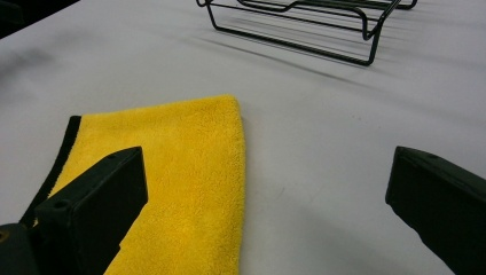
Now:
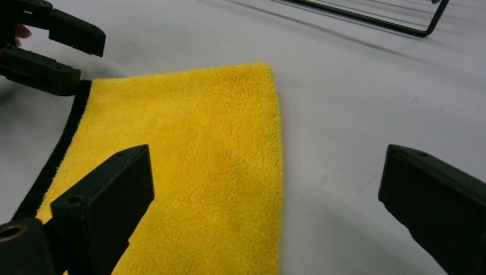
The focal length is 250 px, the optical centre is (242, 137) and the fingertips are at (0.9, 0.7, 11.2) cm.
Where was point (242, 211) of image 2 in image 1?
[206, 221]
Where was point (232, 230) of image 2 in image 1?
[197, 238]
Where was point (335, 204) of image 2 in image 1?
[290, 212]
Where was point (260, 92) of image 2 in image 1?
[226, 119]
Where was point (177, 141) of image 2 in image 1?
[154, 165]
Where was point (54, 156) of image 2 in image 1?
[46, 184]
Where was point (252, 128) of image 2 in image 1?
[218, 151]
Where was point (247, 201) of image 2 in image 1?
[211, 212]
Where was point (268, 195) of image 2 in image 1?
[229, 206]
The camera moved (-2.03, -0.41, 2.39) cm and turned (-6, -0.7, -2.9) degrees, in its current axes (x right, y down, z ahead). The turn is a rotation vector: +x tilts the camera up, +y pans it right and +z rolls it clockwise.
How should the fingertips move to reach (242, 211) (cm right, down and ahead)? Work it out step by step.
Match in image 1: (206, 221)
Lens distortion: small
Corrected for the turn = (206, 221) rotated by (6, 0.7, 2.9) degrees = (207, 191)
Disparity in x = 207 − 242 = -35 px
Pixels from centre = 207 − 242 = -35 px
Depth = (focal length × move right − pixels from centre × move ahead) ÷ disparity = (250 × (-2.03) − (-35) × 2.39) ÷ (-35) = (-507.5 − (-83.65)) ÷ (-35) = -423.85 ÷ (-35) = 12.1 cm
Right of the camera = (x − centre x) × depth ÷ focal length = (242 − 242) × 12.1 ÷ 250 = 0.0 cm
Down from the camera = (y − centre y) × depth ÷ focal length = (211 − 137) × 12.1 ÷ 250 = 3.6 cm
From the fingertips = (right, down, depth) − fingertips = (0.0, 3.6, 12.1) − (0.9, 0.7, 11.2) = (-0.9, 2.9, 0.9) cm
Between the fingers? no
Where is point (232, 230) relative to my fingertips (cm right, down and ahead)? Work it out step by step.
Match in image 1: (197, 238)
Lens distortion: small
Corrected for the turn = (197, 238) rotated by (6, 0.7, 2.9) degrees = (197, 206)
Disparity in x = 197 − 232 = -35 px
Pixels from centre = 197 − 242 = -45 px
Depth = (focal length × move right − pixels from centre × move ahead) ÷ disparity = (250 × (-2.03) − (-45) × 2.39) ÷ (-35) = (-507.5 − (-107.55)) ÷ (-35) = -399.95 ÷ (-35) = 11.4 cm
Right of the camera = (x − centre x) × depth ÷ focal length = (232 − 242) × 11.4 ÷ 250 = -0.5 cm
Down from the camera = (y − centre y) × depth ÷ focal length = (230 − 137) × 11.4 ÷ 250 = 4.2 cm
From the fingertips = (right, down, depth) − fingertips = (-0.5, 4.2, 11.4) − (0.9, 0.7, 11.2) = (-1.4, 3.5, 0.2) cm
Between the fingers? no
